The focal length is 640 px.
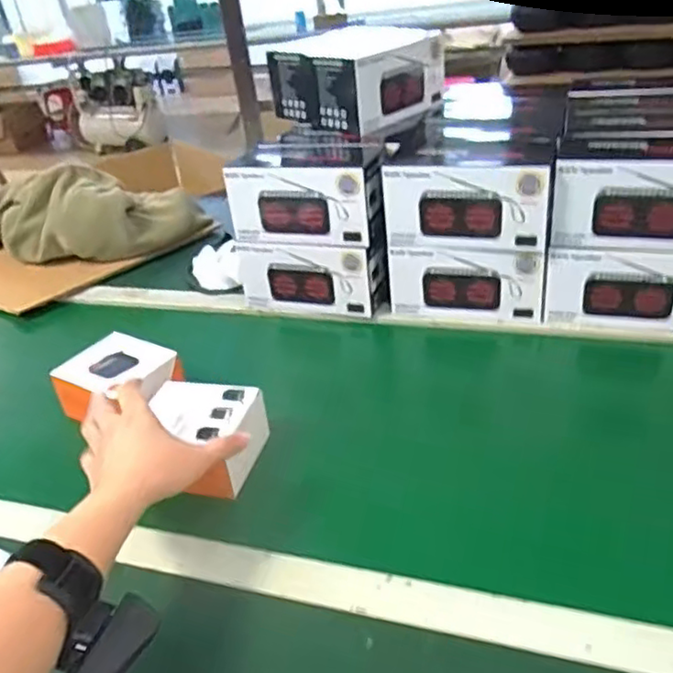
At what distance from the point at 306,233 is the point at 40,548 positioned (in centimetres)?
52.4

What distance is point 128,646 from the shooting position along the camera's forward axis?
1.343 ft

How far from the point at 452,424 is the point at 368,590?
437 millimetres

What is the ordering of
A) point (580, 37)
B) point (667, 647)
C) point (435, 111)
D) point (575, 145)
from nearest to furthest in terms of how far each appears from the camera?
point (667, 647), point (575, 145), point (435, 111), point (580, 37)

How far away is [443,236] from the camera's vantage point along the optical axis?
0.774 m

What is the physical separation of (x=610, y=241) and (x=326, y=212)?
0.332m

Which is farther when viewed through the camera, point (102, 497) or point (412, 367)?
point (412, 367)

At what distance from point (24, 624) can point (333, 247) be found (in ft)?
1.843

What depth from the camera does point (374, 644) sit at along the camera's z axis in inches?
18.21

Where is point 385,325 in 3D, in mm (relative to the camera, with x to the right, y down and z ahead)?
(66, -16, 869)

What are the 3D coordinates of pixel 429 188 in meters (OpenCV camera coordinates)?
(0.108, -0.172, 0.743)

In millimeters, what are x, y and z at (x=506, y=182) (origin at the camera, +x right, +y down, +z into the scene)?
(189, -170, 711)

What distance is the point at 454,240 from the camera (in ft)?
2.539

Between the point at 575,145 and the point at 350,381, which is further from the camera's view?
the point at 350,381

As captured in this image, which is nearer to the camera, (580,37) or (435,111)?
(435,111)

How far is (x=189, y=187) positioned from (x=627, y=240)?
148.1 cm

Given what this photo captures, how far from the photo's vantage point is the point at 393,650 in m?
0.452

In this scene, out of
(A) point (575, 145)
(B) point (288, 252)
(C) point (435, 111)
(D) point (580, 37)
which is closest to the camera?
(A) point (575, 145)

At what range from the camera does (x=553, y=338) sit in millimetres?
800

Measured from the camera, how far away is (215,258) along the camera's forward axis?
1.008m

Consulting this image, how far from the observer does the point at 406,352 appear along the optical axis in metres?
0.875

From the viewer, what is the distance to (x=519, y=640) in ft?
1.470

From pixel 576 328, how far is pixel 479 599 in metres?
0.409
